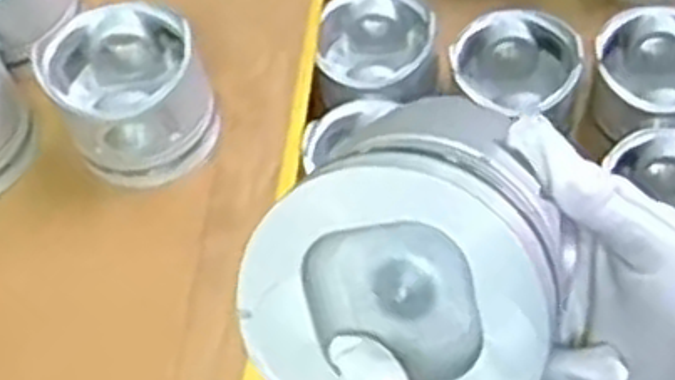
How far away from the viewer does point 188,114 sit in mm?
756

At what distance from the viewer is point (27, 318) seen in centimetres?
75.0

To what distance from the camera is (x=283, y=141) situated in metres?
0.793

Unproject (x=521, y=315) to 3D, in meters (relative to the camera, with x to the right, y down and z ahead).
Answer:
(0.057, 0.039, 0.324)

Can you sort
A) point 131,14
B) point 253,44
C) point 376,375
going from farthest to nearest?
1. point 253,44
2. point 131,14
3. point 376,375

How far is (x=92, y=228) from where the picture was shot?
30.27 inches

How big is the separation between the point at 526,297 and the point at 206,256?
43.7cm

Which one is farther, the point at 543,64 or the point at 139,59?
the point at 543,64

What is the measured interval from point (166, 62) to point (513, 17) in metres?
0.274

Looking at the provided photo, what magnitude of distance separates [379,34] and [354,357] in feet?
1.911

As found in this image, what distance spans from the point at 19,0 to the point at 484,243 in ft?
1.894

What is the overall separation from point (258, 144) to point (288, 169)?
31 mm

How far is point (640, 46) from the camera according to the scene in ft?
2.828

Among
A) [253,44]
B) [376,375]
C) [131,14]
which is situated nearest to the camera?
[376,375]

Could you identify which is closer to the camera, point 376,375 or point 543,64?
point 376,375

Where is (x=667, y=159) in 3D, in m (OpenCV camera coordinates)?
(0.249, -0.024, 0.781)

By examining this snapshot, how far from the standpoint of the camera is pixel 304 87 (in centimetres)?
81.4

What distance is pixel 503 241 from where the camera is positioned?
1.048 ft

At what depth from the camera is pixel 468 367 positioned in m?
0.335

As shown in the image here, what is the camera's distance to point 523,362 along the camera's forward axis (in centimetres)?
32.8

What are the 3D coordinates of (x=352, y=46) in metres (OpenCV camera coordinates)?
(0.014, -0.121, 0.904)

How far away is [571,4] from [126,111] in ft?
1.454
